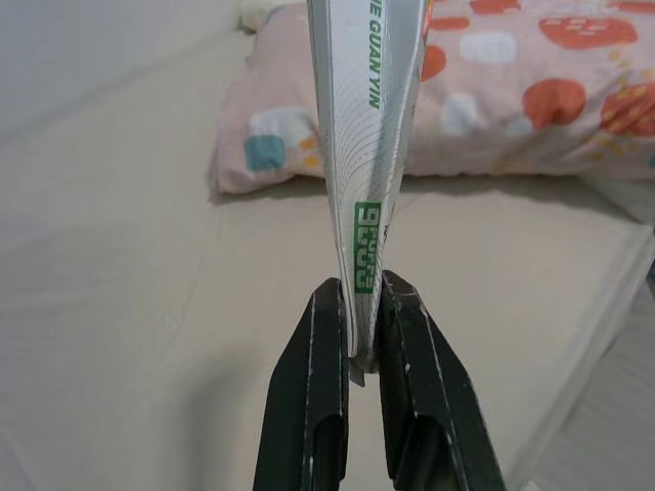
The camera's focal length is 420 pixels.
I'm wondering how far the surface at (389, 456) is from the surface at (285, 279).
(1) 235 millimeters
(2) 402 millimeters
Answer:
(2) 402 millimeters
Looking at this photo, is the surface at (389, 456) farther from the camera than the surface at (480, 48)?
(1) Yes
(2) No
Answer:
(2) No
What's the camera depth reading for the surface at (40, 413)?
(1) 433 millimeters
(2) 299 millimeters
Answer:
(1) 433 millimeters
